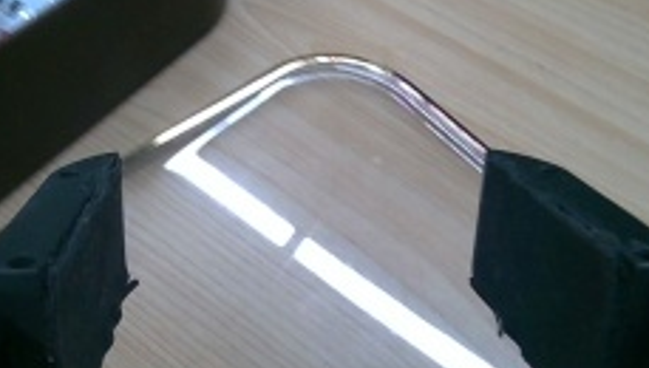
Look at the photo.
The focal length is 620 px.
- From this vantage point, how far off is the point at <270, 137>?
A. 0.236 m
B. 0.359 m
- A
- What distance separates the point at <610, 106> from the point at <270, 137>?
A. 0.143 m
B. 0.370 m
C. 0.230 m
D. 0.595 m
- A
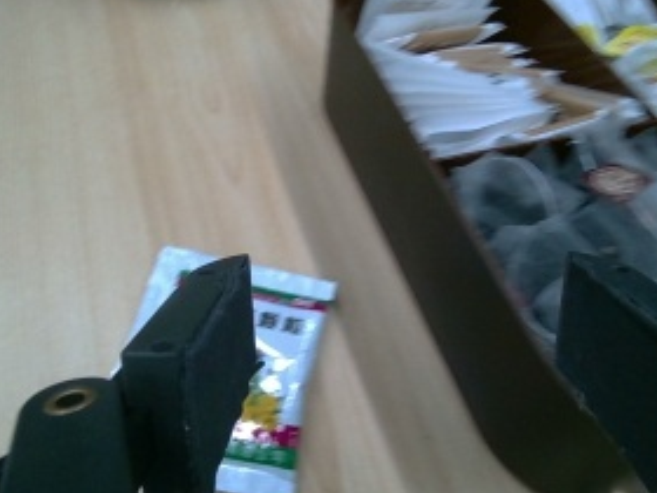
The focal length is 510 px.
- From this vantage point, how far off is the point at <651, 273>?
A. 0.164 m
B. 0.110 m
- A
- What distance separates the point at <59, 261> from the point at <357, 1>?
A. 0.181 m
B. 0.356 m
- A
